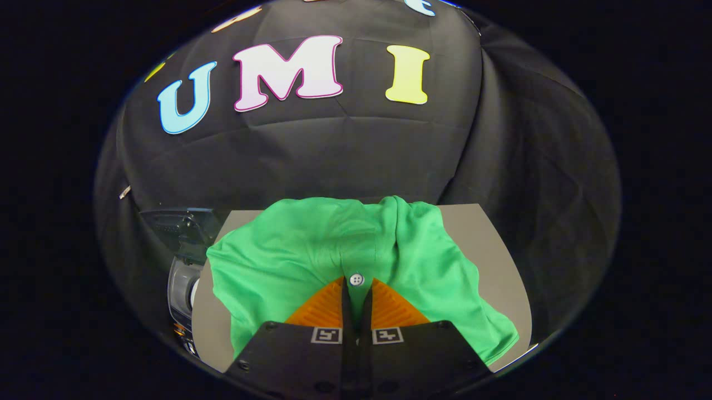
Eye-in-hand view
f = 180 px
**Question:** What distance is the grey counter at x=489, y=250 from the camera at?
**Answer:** About 19.4 cm

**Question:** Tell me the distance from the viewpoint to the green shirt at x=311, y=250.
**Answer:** About 15.8 cm

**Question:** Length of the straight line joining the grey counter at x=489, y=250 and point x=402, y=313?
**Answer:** About 18.1 cm

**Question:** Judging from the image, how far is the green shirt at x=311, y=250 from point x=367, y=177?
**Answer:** About 59.5 cm

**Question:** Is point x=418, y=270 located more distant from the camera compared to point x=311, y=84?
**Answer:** No

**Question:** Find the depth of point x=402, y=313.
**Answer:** About 8.9 cm

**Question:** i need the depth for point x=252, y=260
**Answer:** About 14.5 cm

